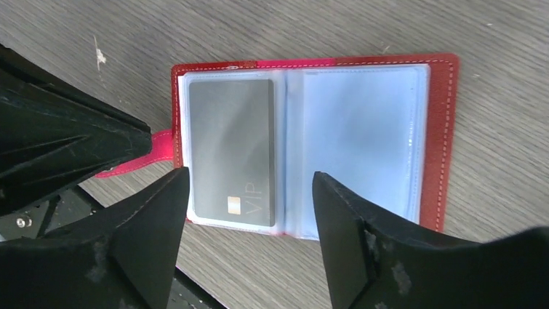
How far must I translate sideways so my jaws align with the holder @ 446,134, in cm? Right: 9.9 cm.
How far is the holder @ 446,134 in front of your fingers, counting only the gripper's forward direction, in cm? Around 2.1 cm.
